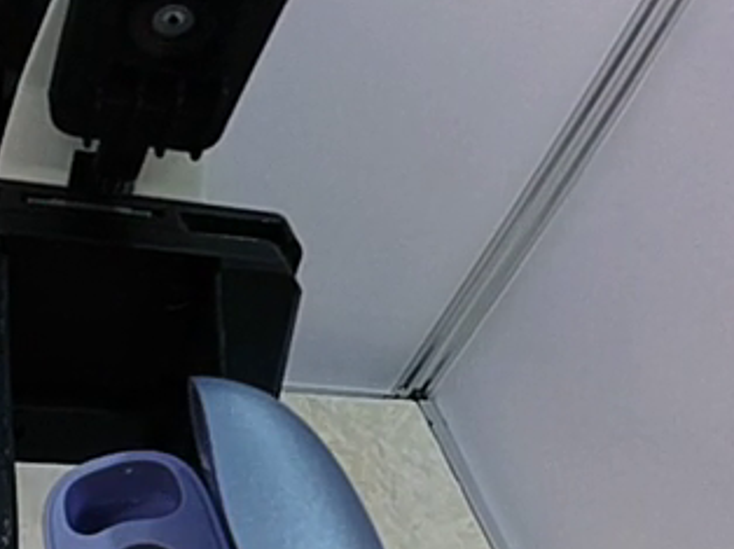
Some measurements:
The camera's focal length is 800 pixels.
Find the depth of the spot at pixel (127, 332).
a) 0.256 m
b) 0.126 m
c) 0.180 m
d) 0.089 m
c) 0.180 m
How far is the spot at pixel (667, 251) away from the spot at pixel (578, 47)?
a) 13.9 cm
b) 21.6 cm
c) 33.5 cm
b) 21.6 cm
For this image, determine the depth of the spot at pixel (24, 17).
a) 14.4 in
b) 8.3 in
b) 8.3 in
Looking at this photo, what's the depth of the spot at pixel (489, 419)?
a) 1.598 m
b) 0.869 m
b) 0.869 m
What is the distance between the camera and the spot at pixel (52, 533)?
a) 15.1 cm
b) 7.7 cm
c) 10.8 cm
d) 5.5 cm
c) 10.8 cm
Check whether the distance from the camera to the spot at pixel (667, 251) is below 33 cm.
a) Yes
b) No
b) No
